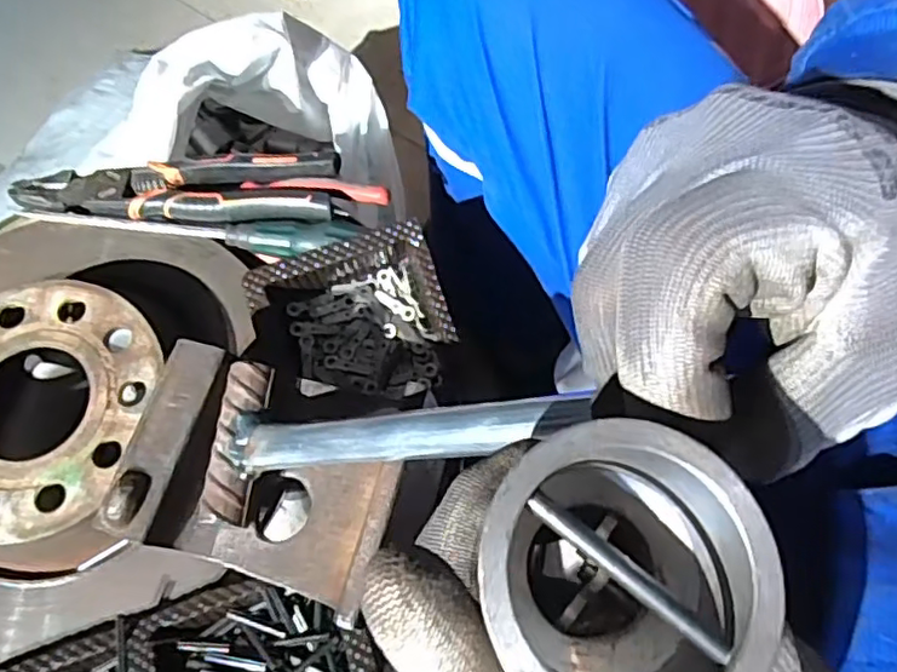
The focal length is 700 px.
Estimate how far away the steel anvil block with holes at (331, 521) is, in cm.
35.5
